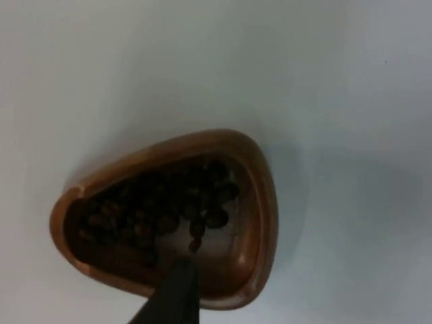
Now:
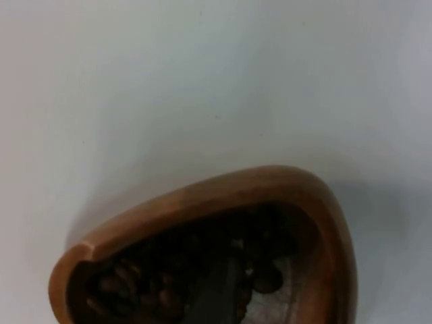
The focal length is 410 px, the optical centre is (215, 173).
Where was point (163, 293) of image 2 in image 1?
[137, 225]
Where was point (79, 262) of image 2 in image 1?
[74, 200]
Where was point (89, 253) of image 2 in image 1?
[80, 193]
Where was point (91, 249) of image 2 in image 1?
[82, 190]
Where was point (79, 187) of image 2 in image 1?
[73, 148]
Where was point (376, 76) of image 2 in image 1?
[297, 64]
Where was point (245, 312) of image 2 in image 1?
[200, 243]
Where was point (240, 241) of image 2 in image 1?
[196, 189]
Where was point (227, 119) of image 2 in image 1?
[186, 95]
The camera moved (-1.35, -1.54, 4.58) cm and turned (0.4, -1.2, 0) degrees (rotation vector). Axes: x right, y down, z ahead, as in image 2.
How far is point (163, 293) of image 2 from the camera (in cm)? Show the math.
Match in image 1: (137, 225)
Lens distortion: small
Corrected for the turn = (137, 225) rotated by (-0.4, 1.2, 0) degrees = (146, 228)
Disparity in y = 228 − 293 = -65 px
Pixels from centre = 228 − 173 = 55 px
Depth = (focal length × move down − pixels from centre × move ahead) / disparity = (410 × (-1.54) − 55 × 4.58) / (-65) = (-631.4 − 251.9) / (-65) = -883.3 / (-65) = 13.6 cm
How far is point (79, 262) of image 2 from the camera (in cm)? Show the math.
Match in image 1: (74, 200)
Lens distortion: small
Corrected for the turn = (74, 200) rotated by (-0.4, 1.2, 0) degrees = (83, 203)
Disparity in y = 203 − 262 = -59 px
Pixels from centre = 203 − 173 = 30 px
Depth = (focal length × move down − pixels from centre × move ahead) / disparity = (410 × (-1.54) − 30 × 4.58) / (-59) = (-631.4 − 137.4) / (-59) = -768.8 / (-59) = 13.0 cm
